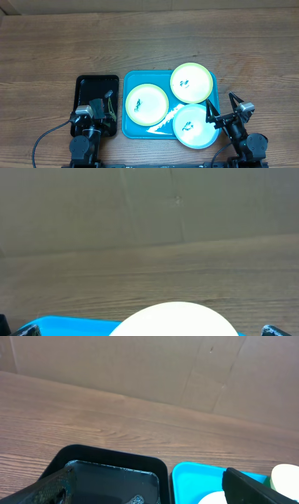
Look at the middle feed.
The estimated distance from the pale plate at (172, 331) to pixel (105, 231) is 0.49 m.
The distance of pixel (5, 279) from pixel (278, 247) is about 0.80 m.
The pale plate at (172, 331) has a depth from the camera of 0.33 m.
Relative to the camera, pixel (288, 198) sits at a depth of 0.53 m.
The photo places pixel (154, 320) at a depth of 0.34 m.
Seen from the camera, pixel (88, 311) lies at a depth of 0.46 m.
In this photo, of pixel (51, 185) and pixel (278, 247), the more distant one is pixel (51, 185).
